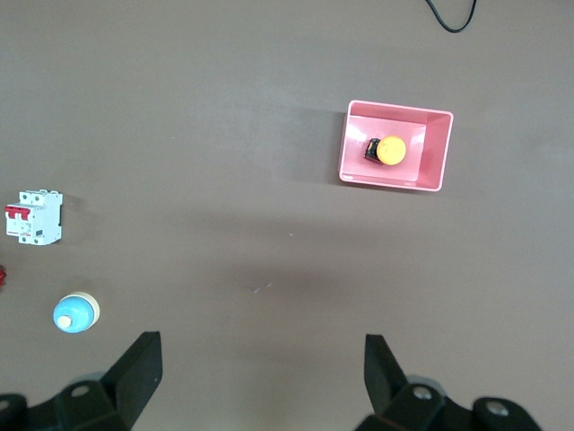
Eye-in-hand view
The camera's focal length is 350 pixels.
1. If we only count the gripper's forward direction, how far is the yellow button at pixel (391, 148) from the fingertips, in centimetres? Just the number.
31.2
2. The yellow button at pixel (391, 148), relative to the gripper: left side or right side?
right
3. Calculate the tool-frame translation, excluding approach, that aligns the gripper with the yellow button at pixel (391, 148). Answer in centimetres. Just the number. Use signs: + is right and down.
15.0, -11.5
